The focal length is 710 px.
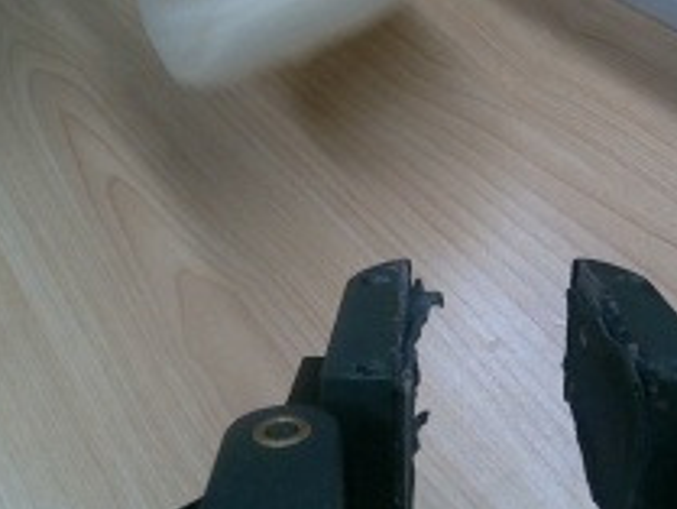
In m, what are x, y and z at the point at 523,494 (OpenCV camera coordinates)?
(0.049, 0.064, 0.180)

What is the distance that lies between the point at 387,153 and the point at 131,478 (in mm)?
137

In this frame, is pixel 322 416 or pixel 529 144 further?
pixel 529 144

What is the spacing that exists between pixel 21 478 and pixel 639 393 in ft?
0.661

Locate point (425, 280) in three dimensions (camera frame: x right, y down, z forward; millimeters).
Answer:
(29, 8, 225)

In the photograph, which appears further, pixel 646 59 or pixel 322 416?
pixel 646 59

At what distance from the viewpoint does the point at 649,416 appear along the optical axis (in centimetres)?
7.0

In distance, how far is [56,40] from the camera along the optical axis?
0.348 metres

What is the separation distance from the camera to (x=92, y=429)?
224 millimetres

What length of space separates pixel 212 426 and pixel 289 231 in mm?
72

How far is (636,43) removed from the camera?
0.263 m

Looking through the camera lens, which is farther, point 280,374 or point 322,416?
point 280,374

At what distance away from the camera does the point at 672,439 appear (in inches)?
2.76

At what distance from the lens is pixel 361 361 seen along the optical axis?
3.08 inches

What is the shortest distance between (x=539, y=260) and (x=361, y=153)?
0.081 meters

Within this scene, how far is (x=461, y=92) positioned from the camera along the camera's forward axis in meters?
0.270

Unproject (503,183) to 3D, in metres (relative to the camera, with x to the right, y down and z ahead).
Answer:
(0.058, -0.025, 0.240)

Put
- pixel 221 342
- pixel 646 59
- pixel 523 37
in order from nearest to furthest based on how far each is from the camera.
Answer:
pixel 221 342
pixel 646 59
pixel 523 37

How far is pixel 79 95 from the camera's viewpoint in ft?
1.052

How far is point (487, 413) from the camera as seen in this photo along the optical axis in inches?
7.68

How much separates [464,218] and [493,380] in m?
0.060

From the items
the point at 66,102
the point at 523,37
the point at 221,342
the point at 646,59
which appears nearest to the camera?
the point at 221,342

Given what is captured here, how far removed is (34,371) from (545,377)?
16.4cm
